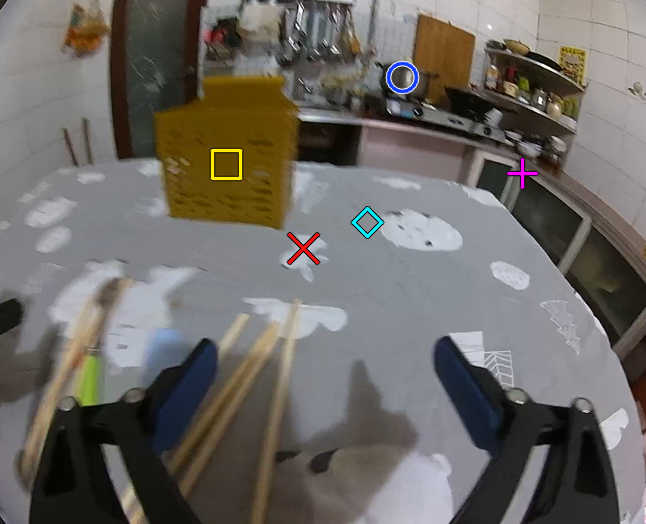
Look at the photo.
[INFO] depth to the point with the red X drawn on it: 11 inches.
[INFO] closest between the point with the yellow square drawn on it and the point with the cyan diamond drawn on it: The point with the yellow square drawn on it.
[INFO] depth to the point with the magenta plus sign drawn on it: 44 inches.
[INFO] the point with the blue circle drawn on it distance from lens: 40 inches.
